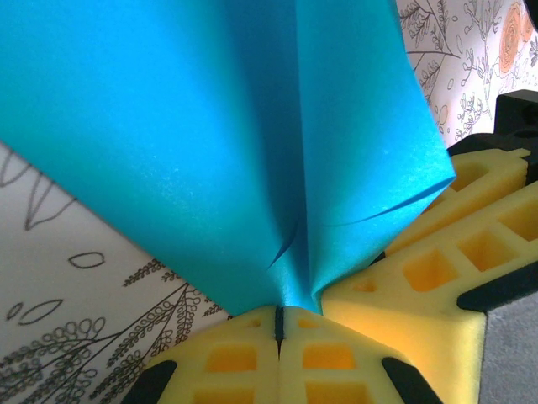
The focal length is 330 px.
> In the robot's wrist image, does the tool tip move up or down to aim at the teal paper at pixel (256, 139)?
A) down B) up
B
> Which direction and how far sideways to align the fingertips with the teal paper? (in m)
0.005 meters left.
